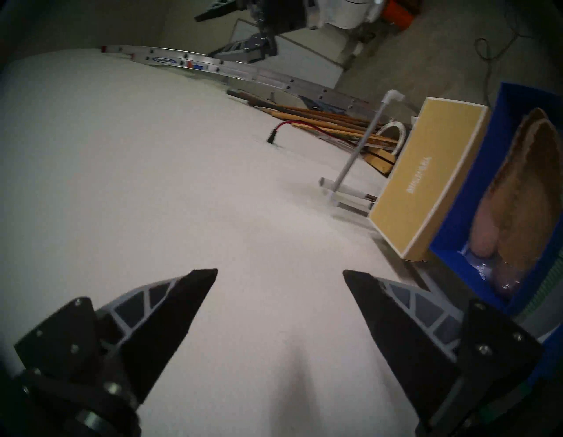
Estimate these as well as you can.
| less depth (the point at (392, 279) vs the point at (252, 309)) | The point at (252, 309). |
| the point at (263, 317) z-depth | 24 cm. |
| the point at (95, 97)/the point at (76, 236) closer to camera | The point at (76, 236). |
